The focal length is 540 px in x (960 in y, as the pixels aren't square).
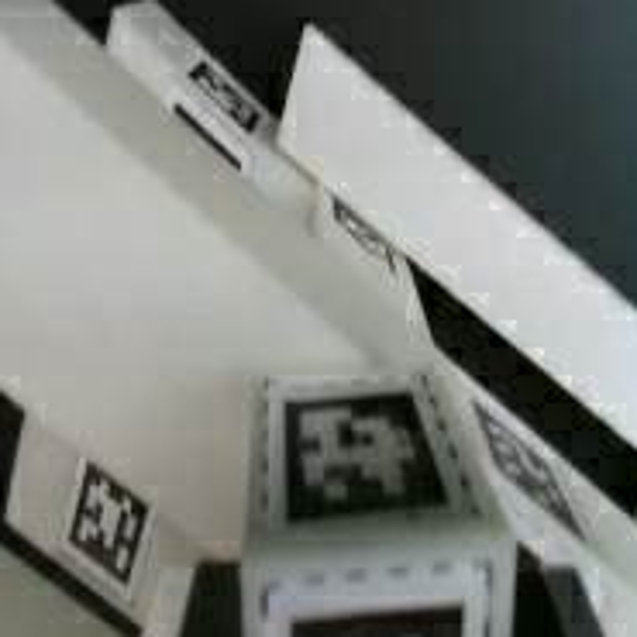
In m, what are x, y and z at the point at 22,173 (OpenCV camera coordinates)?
(-0.047, -0.013, 0.088)

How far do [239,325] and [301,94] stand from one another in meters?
0.071

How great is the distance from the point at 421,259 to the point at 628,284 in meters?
0.083

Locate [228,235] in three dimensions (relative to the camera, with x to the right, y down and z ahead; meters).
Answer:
(-0.015, -0.008, 0.090)

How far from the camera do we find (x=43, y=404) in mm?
94

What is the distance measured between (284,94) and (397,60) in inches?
1.50

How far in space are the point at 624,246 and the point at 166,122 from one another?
0.156m

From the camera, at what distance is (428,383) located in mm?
81

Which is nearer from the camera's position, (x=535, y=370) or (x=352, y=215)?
(x=352, y=215)

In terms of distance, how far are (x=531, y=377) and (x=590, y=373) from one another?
32mm

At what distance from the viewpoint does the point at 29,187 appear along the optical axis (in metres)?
0.088

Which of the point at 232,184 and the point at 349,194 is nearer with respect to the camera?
the point at 232,184

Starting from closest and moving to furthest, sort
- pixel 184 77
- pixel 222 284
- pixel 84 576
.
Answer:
1. pixel 222 284
2. pixel 184 77
3. pixel 84 576

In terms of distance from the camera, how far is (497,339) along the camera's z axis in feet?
0.627

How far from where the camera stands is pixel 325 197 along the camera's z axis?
15.1 cm

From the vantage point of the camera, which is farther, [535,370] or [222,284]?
[535,370]

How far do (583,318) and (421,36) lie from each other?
0.230ft

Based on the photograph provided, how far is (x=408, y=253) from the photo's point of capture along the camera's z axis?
158 mm

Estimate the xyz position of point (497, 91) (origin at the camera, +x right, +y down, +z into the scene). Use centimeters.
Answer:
(5.9, -4.2, 17.8)

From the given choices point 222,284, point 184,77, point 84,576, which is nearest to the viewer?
point 222,284

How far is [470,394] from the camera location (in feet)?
0.360

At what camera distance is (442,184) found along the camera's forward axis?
15.4cm

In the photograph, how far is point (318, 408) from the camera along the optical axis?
77 mm
